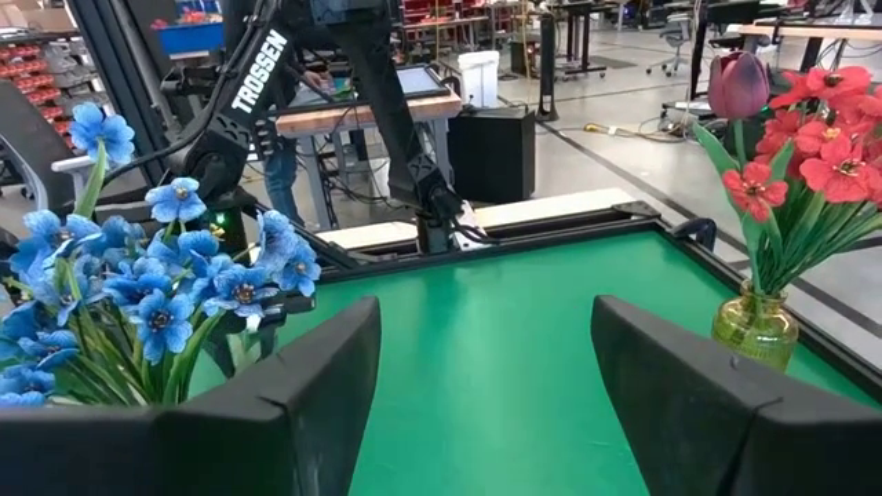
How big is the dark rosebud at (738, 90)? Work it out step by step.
Real span ≈ 4.3 cm
Opposite edges: (738, 51), (738, 117)
Span in pixels = 117 − 51 = 66 px
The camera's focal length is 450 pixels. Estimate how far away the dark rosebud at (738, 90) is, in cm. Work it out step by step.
Distance = focal length × real span ÷ span in pixels = 450 × 4.3 ÷ 66 = 29.3 cm
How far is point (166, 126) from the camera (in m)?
0.574
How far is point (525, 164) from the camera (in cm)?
266.1
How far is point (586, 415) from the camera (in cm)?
44.2
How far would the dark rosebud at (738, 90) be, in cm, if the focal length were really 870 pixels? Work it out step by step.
Distance = focal length × real span ÷ span in pixels = 870 × 4.3 ÷ 66 = 56.7 cm
